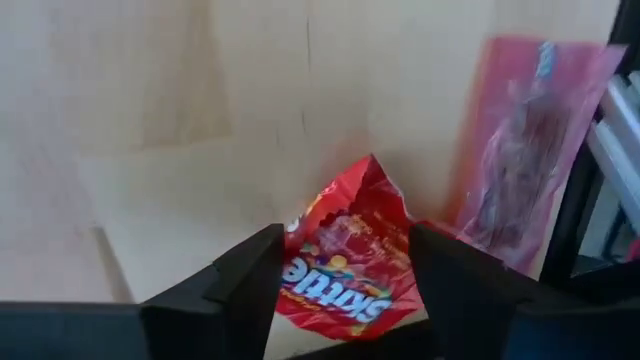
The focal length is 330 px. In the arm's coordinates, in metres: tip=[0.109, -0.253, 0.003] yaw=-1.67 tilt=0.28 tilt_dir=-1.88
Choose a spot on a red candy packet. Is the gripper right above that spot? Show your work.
Red candy packet: at (345, 270)
Where the gripper would land: (351, 239)
Gap right in the image ≈ -0.003 m
Gap up in the image ≈ -0.009 m
Image right, in the arm's axes = (cos(yaw), sin(yaw)) = (cos(-1.67), sin(-1.67)) = (-0.099, -0.995)
Image up, in the arm's axes = (-sin(yaw), cos(yaw)) = (0.995, -0.099)
Move = gap right × image right + gap up × image up = -0.003 × (-0.099, -0.995) + (-0.009) × (0.995, -0.099) = (-0.009, 0.004) m
Goal = tip + move = (0.109, -0.253) + (-0.009, 0.004) = (0.100, -0.249) m
Distance to move = √((-0.009)² + 0.004²) = 0.010 m
Lined up (within 0.02 m)? 0.010 < 0.02, so yes
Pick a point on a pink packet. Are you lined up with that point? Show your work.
Pink packet: at (520, 150)
Where the gripper would land: (351, 239)
Gap right in the image ≈ 0.075 m
Gap up in the image ≈ 0.022 m
Image right, in the arm's axes = (cos(yaw), sin(yaw)) = (cos(-1.67), sin(-1.67)) = (-0.099, -0.995)
Image up, in the arm's axes = (-sin(yaw), cos(yaw)) = (0.995, -0.099)
Move = gap right × image right + gap up × image up = 0.075 × (-0.099, -0.995) + 0.022 × (0.995, -0.099) = (0.014, -0.077) m
Goal = tip + move = (0.109, -0.253) + (0.014, -0.077) = (0.123, -0.330) m
Distance to move = √(0.014² + (-0.077)²) = 0.078 m
Lined up (within 0.02 m)? 0.078 ≥ 0.02, so no
